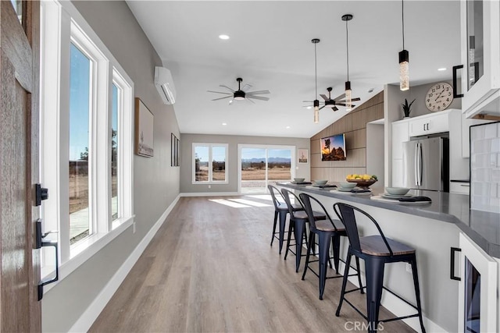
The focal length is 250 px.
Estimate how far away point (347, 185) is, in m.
2.48
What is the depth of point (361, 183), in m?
2.69
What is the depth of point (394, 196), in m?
1.86
